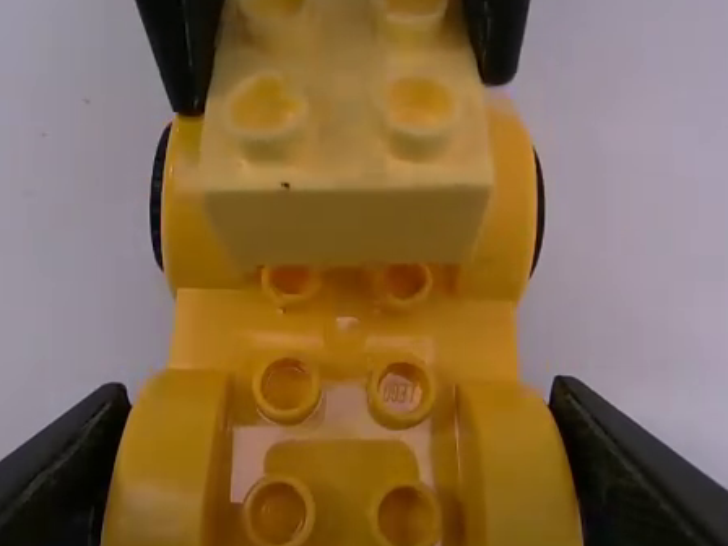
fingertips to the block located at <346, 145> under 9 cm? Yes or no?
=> yes
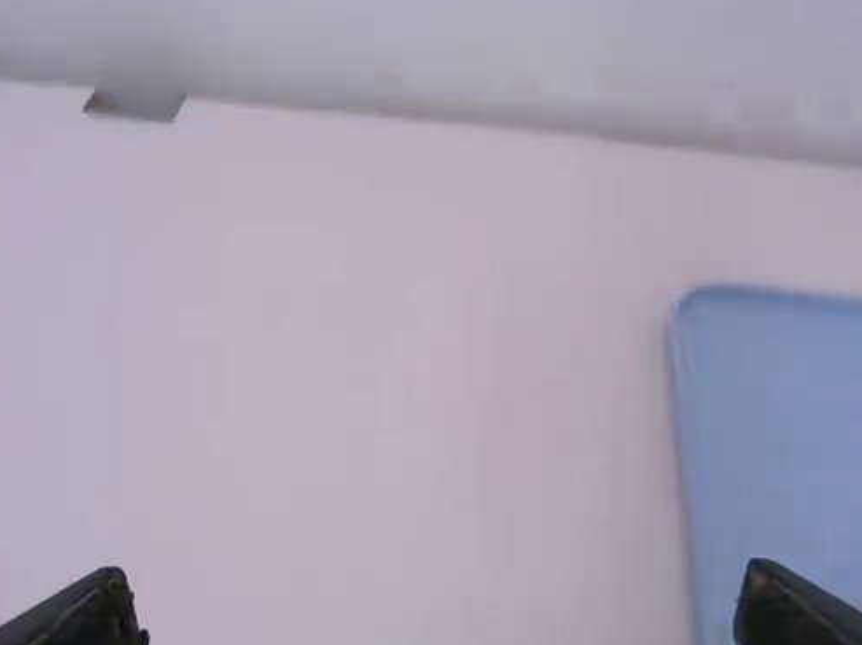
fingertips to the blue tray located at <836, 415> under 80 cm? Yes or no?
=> yes
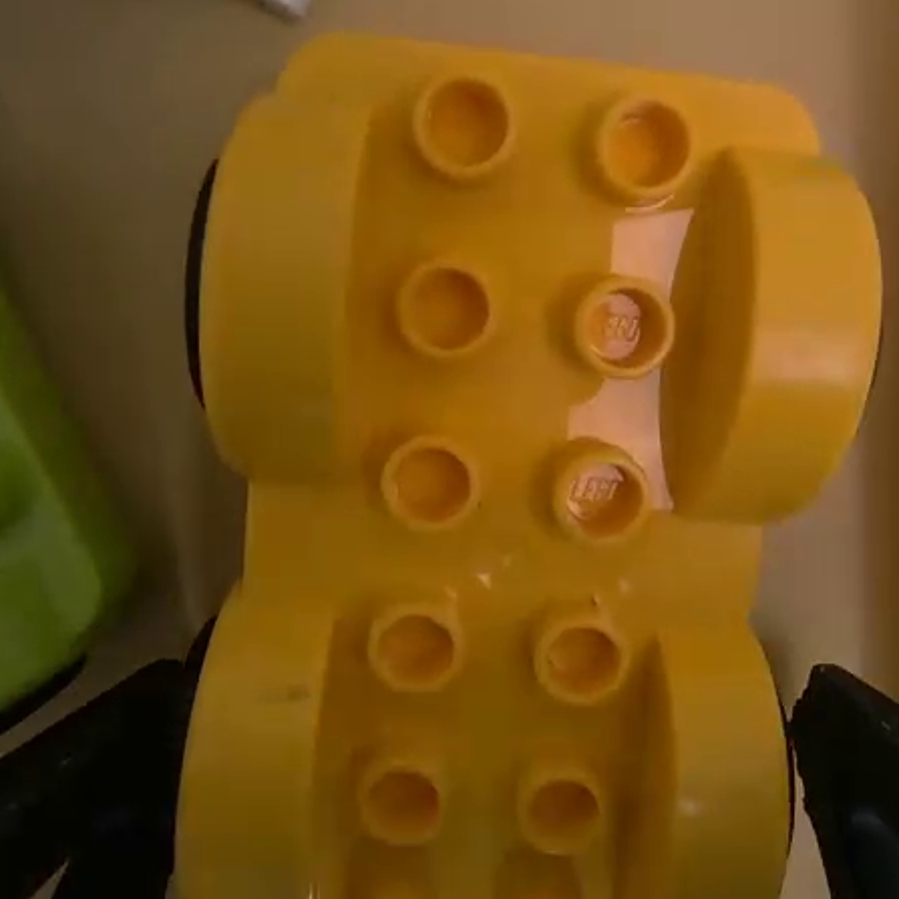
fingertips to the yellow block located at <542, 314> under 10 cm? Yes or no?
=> yes
